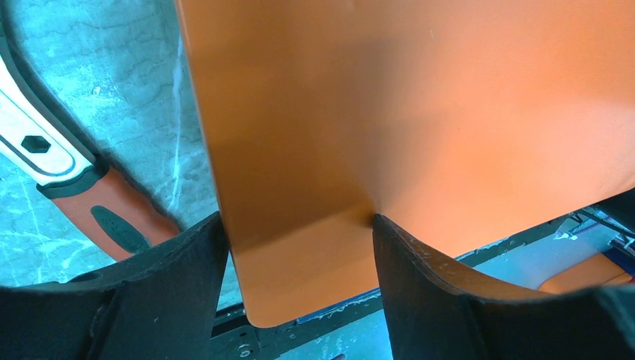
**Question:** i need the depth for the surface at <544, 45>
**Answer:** 5.8 in

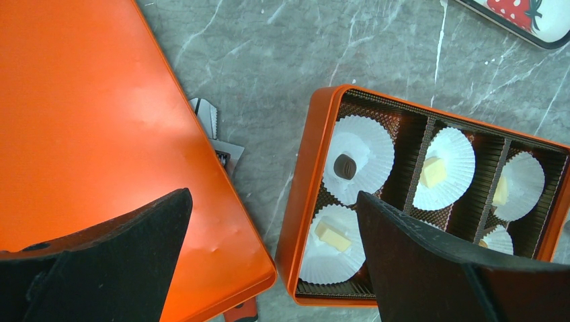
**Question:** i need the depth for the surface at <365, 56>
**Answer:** 11.6 in

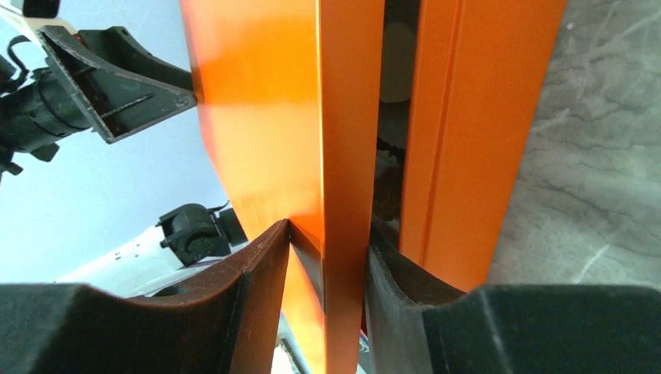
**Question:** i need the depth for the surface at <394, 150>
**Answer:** 6.8 in

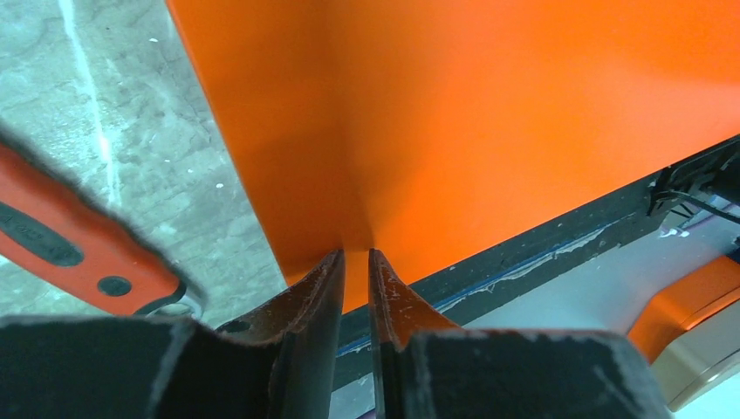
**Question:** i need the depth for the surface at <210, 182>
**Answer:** 7.1 in

